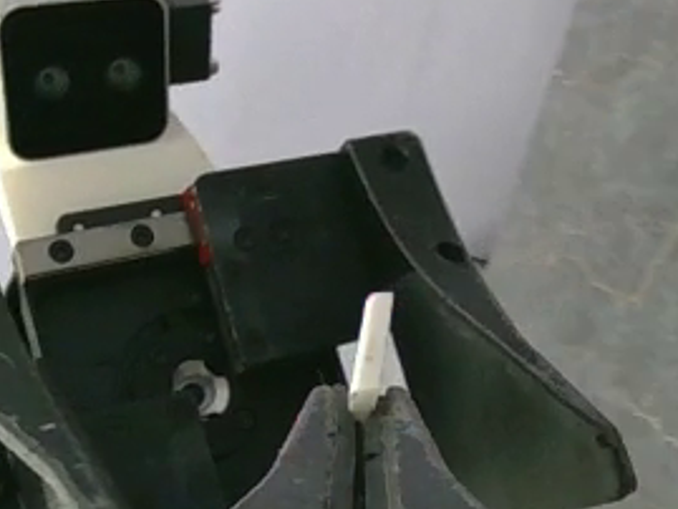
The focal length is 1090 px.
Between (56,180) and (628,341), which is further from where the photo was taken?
(628,341)

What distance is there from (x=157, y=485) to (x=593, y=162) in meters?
0.374

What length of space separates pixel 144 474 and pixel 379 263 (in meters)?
0.075

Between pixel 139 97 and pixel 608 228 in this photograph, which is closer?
pixel 139 97

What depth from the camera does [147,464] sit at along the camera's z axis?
24.2cm

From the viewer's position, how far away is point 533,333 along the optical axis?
1.942ft

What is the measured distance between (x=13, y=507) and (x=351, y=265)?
0.326ft

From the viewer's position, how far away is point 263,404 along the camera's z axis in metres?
0.269

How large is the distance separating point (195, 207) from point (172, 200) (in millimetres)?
10

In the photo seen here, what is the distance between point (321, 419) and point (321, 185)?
158 mm

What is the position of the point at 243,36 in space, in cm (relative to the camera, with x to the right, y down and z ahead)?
(-6.0, -13.9, 70.5)

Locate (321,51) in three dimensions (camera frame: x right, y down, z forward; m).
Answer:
(-0.011, -0.131, 0.713)

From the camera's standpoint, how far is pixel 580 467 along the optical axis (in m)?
0.206

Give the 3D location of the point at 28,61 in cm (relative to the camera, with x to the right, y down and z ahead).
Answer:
(-7.3, -4.5, 26.2)

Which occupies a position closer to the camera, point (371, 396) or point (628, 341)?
point (371, 396)

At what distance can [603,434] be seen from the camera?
0.654 ft

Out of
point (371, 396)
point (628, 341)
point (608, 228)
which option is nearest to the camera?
point (371, 396)

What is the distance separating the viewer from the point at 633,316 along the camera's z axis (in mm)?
477

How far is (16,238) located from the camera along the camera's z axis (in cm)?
26.7

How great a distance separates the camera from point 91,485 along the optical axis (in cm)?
18.3

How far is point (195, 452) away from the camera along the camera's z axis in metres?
0.247

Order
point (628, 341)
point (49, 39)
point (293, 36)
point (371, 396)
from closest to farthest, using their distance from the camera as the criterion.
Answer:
point (371, 396), point (49, 39), point (628, 341), point (293, 36)

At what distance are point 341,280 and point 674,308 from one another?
0.721ft
